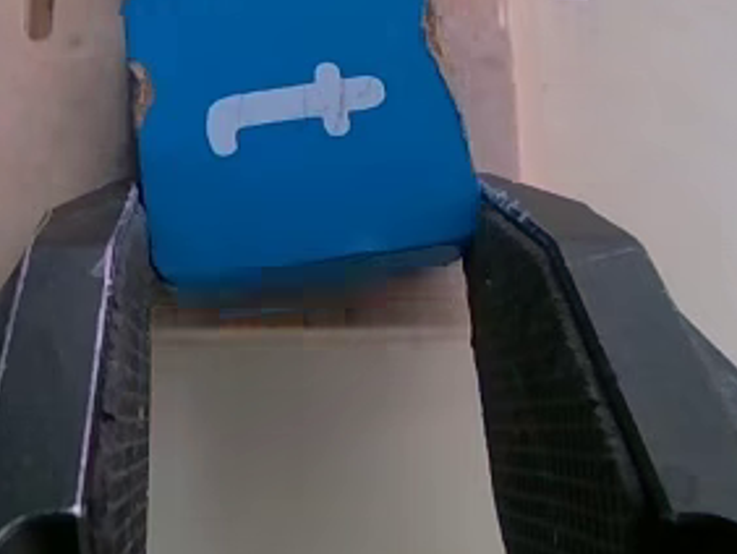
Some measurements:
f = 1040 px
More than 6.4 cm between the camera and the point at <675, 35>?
yes
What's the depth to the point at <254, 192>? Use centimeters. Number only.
9.3
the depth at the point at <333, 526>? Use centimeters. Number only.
10.0
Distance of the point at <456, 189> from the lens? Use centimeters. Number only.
9.4
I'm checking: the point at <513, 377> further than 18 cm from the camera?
no
